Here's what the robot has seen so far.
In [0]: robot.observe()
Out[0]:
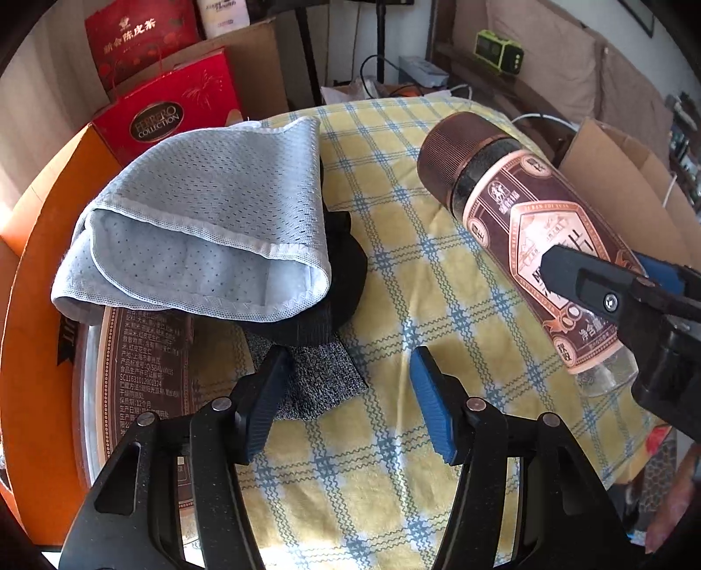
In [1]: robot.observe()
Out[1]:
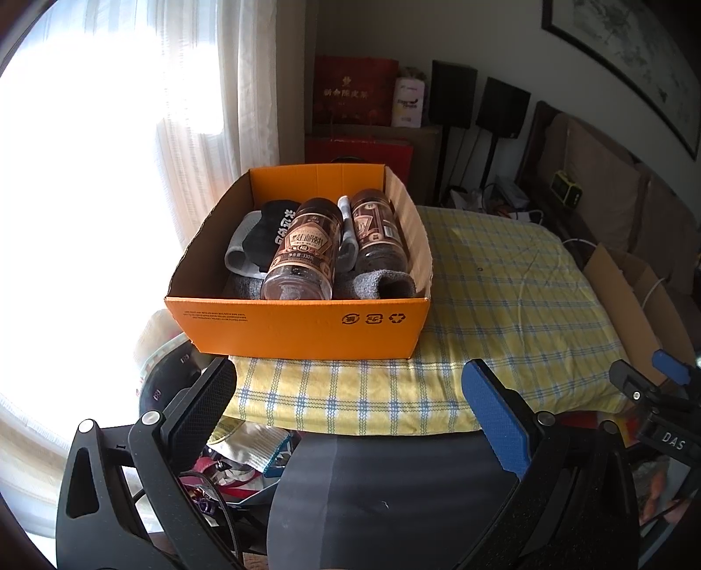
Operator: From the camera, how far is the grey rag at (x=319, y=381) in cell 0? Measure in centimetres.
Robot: 10.7 centimeters or so.
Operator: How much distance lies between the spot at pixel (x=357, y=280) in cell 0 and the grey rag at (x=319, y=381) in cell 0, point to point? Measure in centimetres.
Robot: Straight line: 5.2 centimeters.
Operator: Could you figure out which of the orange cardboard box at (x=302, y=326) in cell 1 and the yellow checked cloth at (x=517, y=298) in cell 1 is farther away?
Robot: I think the yellow checked cloth.
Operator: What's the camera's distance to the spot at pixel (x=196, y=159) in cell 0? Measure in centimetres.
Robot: Depth: 11.8 centimeters.
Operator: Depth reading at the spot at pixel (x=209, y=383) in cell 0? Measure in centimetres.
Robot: The spot at pixel (x=209, y=383) in cell 0 sits about 11.7 centimeters away.
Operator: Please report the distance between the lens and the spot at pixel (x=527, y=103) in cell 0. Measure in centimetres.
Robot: 32.6 centimeters, roughly.
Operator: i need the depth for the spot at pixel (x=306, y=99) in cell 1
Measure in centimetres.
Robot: Roughly 59.9 centimeters.
